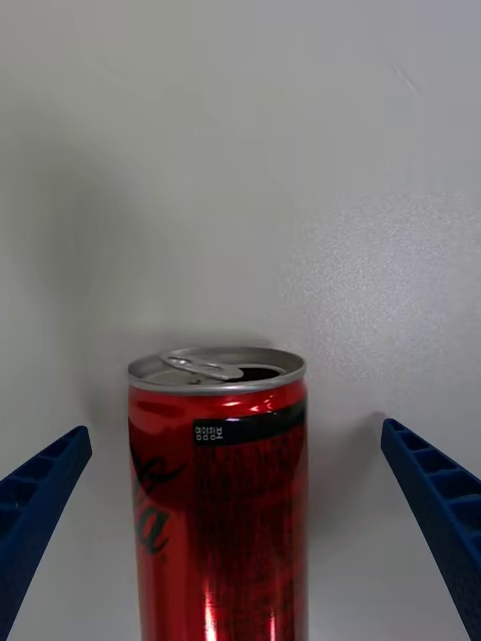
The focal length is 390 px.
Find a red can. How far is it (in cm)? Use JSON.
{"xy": [215, 490], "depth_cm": 9.5}
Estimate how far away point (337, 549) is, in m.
0.145
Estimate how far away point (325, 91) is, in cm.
13.0
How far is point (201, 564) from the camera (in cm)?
9.8
